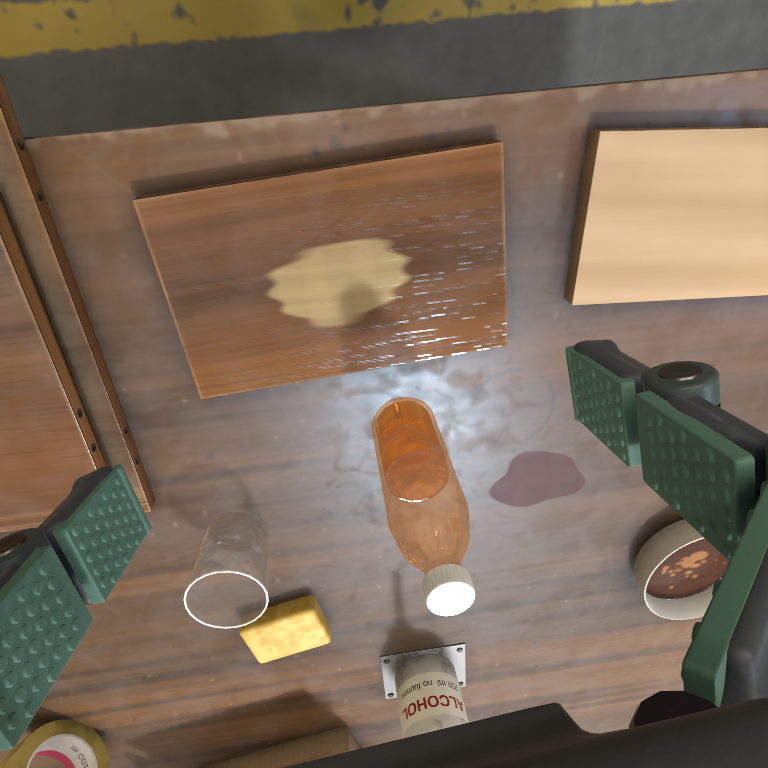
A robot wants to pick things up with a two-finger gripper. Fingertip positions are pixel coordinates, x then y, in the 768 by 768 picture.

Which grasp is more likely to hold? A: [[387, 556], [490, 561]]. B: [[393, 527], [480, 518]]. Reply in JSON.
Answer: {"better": "A", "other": "slips"}

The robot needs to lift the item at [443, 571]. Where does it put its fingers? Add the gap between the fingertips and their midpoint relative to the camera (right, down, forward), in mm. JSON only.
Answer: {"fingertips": [[400, 570], [479, 549]], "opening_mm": 52, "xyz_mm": [36, 112, 348]}

